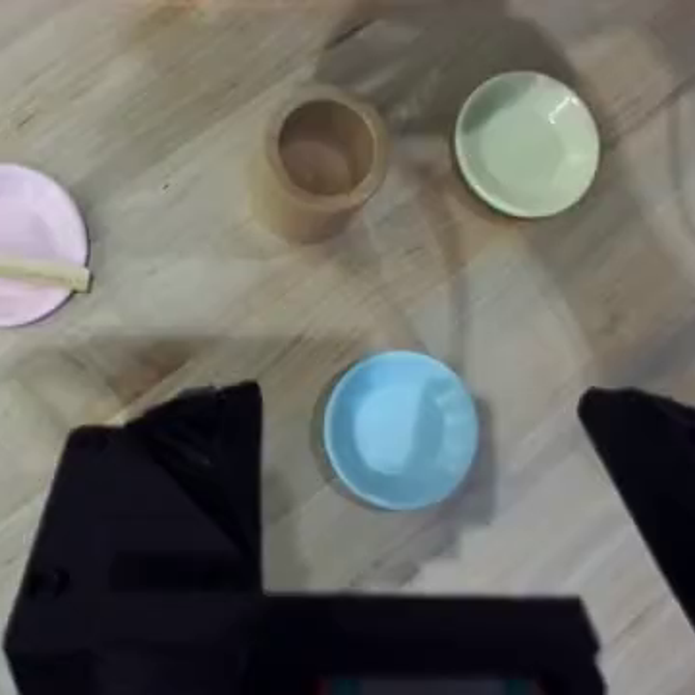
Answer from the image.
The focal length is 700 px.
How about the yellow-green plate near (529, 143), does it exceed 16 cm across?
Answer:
No
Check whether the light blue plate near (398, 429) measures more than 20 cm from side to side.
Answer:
No
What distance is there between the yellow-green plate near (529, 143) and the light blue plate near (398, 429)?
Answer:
17.1 cm
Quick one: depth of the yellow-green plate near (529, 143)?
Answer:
38.1 cm
